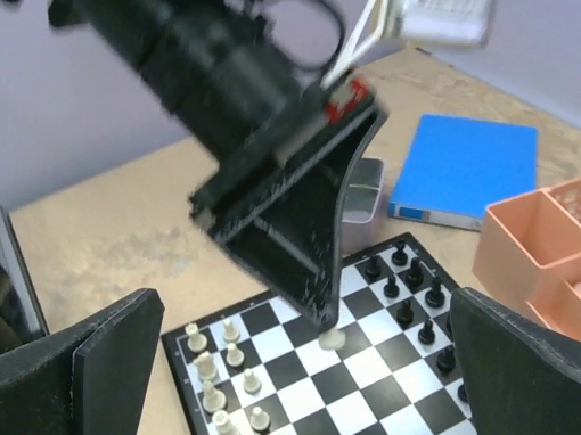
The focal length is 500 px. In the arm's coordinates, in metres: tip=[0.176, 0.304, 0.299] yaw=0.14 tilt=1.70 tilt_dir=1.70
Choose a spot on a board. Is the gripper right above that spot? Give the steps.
Board: pixel (369, 410)
Spot straight below the gripper: below the image
Error right in the image ≈ 0.026 m
Error up in the image ≈ 0.102 m
Image right, in the arm's axes = (cos(yaw), sin(yaw)) = (cos(0.14), sin(0.14)) = (0.990, 0.140)
Image up, in the arm's axes = (-sin(yaw), cos(yaw)) = (-0.140, 0.990)
Move = error right × image right + error up × image up = 0.026 × (0.990, 0.140) + 0.102 × (-0.140, 0.990) = (0.011, 0.105) m
New position = tip + move = (0.176, 0.304) + (0.011, 0.105) = (0.187, 0.409) m
Length of the move = √(0.011² + 0.105²) = 0.106 m
Lined up (within 0.02 m)? 0.106 ≥ 0.02, so no
